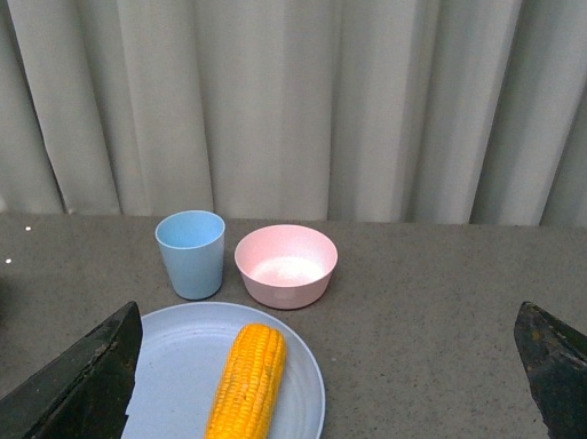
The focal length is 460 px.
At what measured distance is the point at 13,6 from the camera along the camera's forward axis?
507 millimetres

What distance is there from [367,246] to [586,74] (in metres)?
0.347

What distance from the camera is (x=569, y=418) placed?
8.5 centimetres

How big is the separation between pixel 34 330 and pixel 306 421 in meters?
0.317

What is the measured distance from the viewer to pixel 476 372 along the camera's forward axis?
452 mm

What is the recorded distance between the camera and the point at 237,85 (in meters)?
0.591

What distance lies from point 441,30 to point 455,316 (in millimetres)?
359

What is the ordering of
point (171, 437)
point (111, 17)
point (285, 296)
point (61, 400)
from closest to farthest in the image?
1. point (61, 400)
2. point (171, 437)
3. point (285, 296)
4. point (111, 17)

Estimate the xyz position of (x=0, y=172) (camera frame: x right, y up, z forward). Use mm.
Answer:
(-433, 70, 656)

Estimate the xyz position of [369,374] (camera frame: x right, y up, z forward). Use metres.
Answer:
(0.073, -0.151, 0.447)

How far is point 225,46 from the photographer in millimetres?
567

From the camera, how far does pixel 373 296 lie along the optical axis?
1.791 ft

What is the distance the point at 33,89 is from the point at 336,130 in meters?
0.405

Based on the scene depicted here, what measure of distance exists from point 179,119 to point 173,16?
12.8 cm

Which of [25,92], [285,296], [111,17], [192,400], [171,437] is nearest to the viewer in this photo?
[171,437]

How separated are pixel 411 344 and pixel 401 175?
10.49 inches

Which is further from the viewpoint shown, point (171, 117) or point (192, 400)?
point (171, 117)

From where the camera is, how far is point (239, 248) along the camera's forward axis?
1.817 feet

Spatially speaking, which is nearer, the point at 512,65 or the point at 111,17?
the point at 111,17

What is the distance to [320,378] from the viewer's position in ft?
1.326

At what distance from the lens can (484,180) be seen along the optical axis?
692 millimetres

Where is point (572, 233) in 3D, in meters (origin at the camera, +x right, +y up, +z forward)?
(0.407, -0.021, 0.671)
